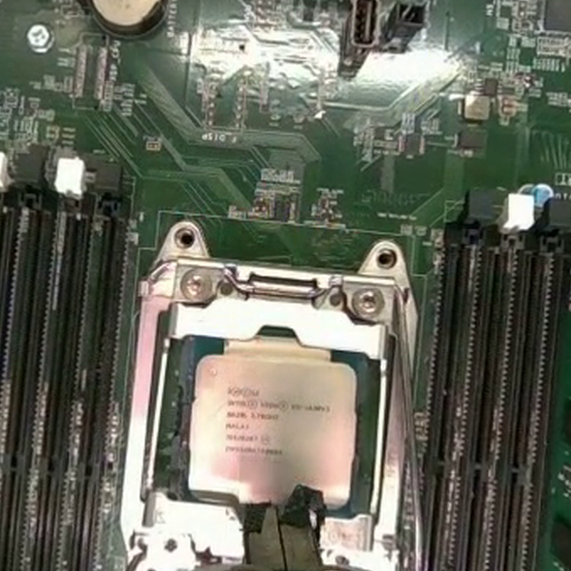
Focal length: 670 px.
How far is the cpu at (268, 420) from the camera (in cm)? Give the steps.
True size ~ 4.4 cm
Opposite edges: (191, 418), (356, 424)
Size in the image = sqrt((356 - 191)**2 + (424 - 418)**2) = 165 px
Depth = focal length * true size / size in the image = 670 * 4.4 / 165 = 17.9 cm
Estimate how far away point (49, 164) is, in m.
0.184
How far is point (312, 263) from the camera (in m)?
0.187
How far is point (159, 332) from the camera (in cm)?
18.3
